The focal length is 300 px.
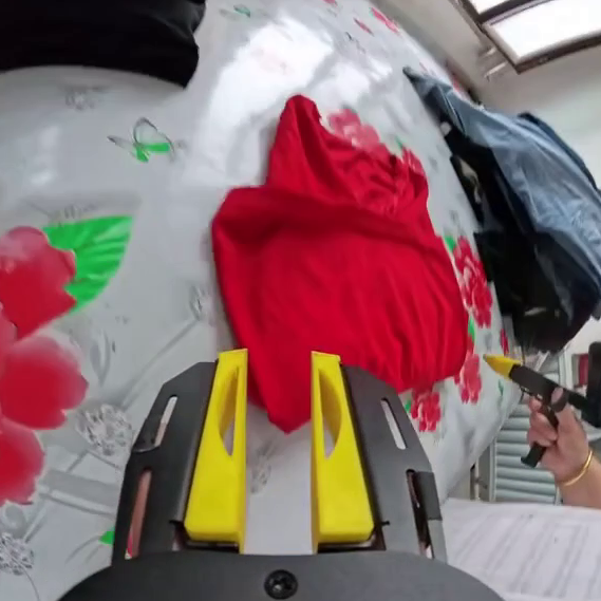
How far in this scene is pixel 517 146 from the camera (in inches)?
23.82

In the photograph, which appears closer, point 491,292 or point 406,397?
point 406,397

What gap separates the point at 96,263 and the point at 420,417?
0.386m

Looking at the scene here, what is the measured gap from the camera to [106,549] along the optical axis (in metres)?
0.120

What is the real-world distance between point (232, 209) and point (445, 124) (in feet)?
2.816

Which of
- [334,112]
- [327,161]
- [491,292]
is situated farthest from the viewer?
[491,292]

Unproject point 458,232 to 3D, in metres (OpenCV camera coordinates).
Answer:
(0.337, -0.154, 0.587)

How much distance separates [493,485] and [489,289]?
2370 mm

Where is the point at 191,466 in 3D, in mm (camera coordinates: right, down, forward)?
(-29, 42, 66)

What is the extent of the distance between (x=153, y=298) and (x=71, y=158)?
0.135m

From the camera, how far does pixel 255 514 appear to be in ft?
0.621

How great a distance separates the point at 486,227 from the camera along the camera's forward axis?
728 millimetres

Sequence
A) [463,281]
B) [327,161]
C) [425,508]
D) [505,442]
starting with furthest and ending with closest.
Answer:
[505,442], [463,281], [327,161], [425,508]

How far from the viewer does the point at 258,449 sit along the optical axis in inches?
8.24

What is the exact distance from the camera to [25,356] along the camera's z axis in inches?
5.17

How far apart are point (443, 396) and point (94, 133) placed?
51.1 cm

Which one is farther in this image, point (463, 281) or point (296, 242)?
point (463, 281)

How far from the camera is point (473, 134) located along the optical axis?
0.692 metres

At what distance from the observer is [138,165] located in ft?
0.694

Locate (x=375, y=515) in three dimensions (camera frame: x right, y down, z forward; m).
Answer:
(0.019, 0.050, 0.057)

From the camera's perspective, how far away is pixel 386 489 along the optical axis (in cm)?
6.3

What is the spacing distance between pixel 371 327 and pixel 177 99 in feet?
1.007

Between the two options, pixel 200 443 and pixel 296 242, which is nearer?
pixel 200 443
